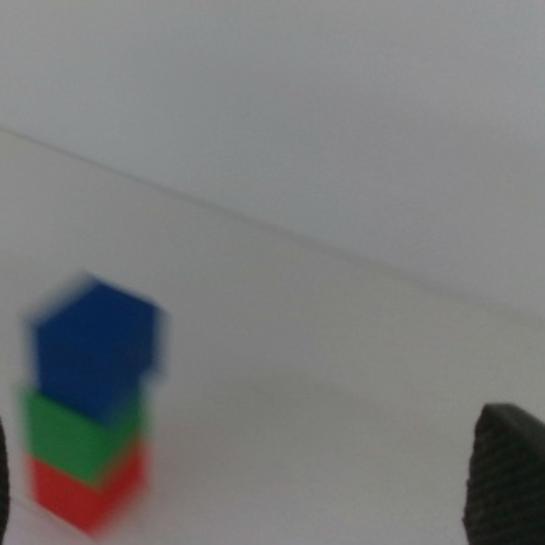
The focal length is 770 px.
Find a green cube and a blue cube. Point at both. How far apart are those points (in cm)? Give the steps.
Green cube: pixel (78, 445), depth ~ 41.1 cm
Blue cube: pixel (94, 335), depth ~ 38.3 cm
Offset in the image plane ~ 6.3 cm
Depth offset = 41.1 - 38.3 = 2.8 cm
Distance = sqrt(offset in the image plane**2 + depth offset**2) = sqrt(6.3**2 + 2.8**2) = 6.9 cm
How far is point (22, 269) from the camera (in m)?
0.682
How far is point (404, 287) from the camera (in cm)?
68.7
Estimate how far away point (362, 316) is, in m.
0.649
